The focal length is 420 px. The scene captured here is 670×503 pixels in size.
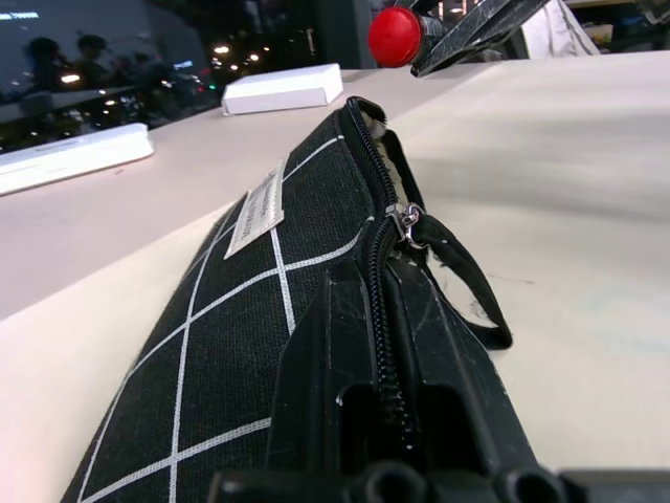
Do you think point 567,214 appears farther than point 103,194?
No

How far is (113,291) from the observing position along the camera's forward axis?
0.232m

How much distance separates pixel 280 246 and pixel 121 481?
0.080 metres

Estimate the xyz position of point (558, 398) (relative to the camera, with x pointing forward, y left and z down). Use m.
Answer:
(0.127, -0.069, 0.045)

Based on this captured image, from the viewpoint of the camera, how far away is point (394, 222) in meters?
0.111

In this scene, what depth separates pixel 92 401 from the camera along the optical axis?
0.157 meters

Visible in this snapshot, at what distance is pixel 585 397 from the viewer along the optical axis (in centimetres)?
12.6

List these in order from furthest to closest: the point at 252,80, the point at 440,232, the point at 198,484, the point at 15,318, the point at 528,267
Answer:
the point at 252,80 → the point at 15,318 → the point at 528,267 → the point at 440,232 → the point at 198,484

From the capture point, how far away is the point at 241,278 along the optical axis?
0.457 ft

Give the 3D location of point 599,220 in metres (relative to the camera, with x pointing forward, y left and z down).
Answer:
(0.208, -0.134, -0.017)

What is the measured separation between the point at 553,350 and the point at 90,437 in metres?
0.164

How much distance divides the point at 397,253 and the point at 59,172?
500 mm

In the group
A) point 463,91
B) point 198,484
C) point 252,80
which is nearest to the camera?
point 198,484

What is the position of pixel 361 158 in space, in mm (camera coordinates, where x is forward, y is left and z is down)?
(139, -9, -32)

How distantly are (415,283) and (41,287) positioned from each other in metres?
0.262

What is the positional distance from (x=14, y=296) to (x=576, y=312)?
0.990 ft

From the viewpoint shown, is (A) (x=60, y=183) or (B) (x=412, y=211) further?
(A) (x=60, y=183)

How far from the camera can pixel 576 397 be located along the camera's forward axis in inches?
4.97

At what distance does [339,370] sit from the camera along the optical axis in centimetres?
6.2

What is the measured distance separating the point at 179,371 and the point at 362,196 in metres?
0.078

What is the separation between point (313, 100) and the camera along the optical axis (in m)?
0.581

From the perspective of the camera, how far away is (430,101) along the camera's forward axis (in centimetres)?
50.9

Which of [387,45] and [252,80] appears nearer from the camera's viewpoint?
[387,45]
